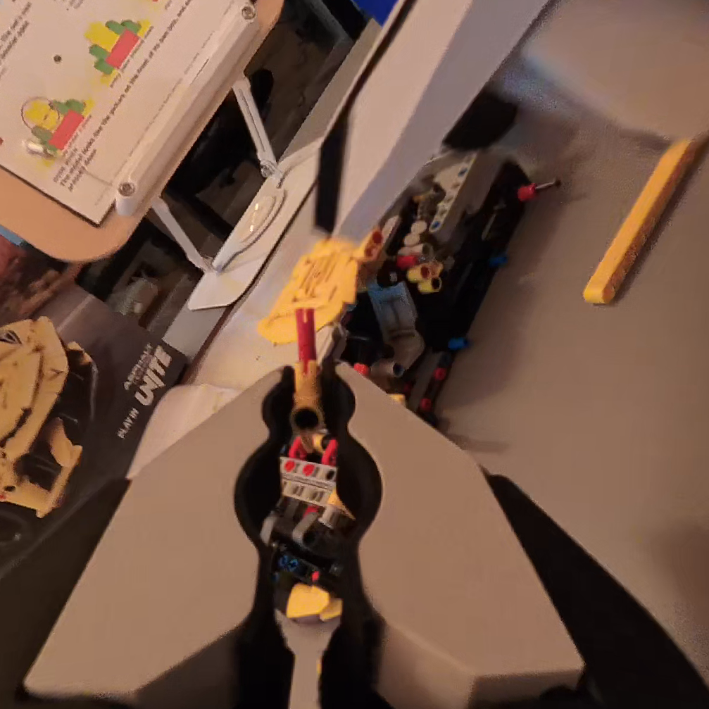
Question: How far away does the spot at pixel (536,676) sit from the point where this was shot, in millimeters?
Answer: 63 millimeters

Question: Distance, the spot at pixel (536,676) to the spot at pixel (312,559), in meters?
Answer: 0.170 meters

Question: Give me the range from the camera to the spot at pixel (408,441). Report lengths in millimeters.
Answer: 103 millimeters

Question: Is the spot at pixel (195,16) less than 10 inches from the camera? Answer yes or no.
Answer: no

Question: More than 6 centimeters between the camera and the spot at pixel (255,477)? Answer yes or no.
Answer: yes

